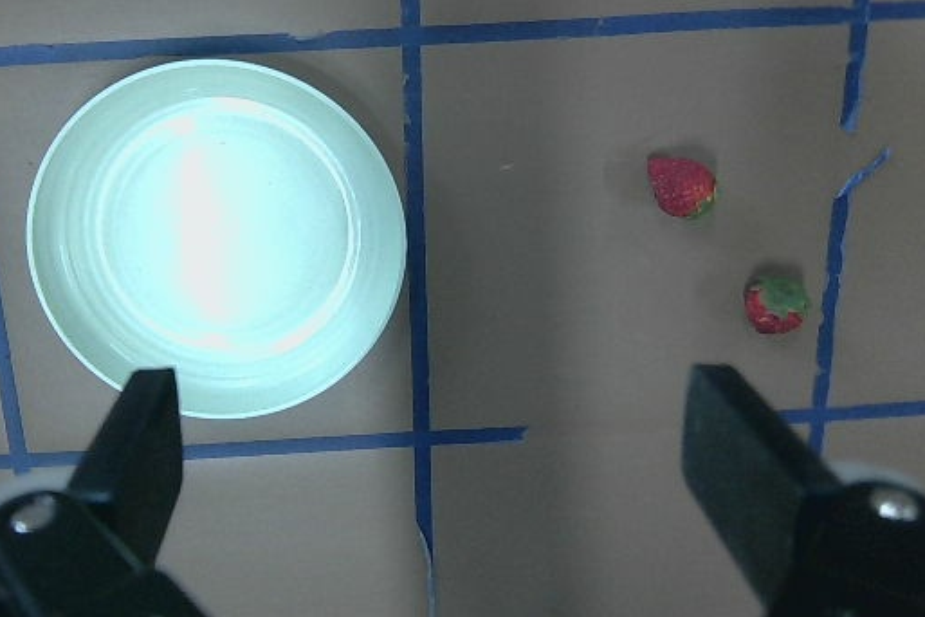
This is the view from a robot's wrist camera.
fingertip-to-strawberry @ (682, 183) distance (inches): 13
